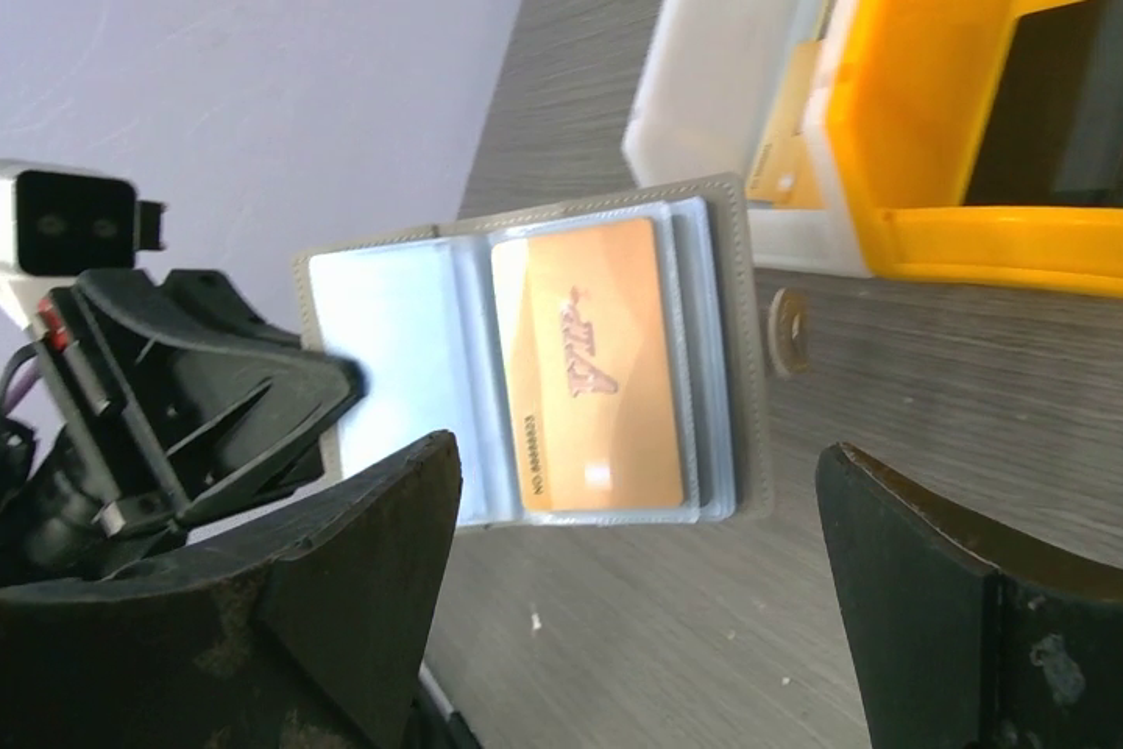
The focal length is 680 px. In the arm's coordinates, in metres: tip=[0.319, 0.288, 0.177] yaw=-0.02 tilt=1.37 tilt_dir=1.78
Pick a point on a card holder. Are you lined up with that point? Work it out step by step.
Card holder: at (484, 311)
Spot straight below the gripper: (966, 529)
Gap right in the picture ≈ -0.063 m
Gap up in the picture ≈ 0.056 m
Picture right, in the arm's axes = (cos(yaw), sin(yaw)) = (cos(-0.02), sin(-0.02)) = (1.000, -0.020)
Picture up, in the arm's axes = (-sin(yaw), cos(yaw)) = (0.020, 1.000)
Move = gap right · picture right + gap up · picture up = -0.063 · (1.000, -0.020) + 0.056 · (0.020, 1.000) = (-0.062, 0.057) m
Goal = tip + move = (0.319, 0.288) + (-0.062, 0.057) = (0.257, 0.345) m
Length of the move = √((-0.062)² + 0.057²) = 0.084 m
Lined up (within 0.02 m)? 0.084 ≥ 0.02, so no
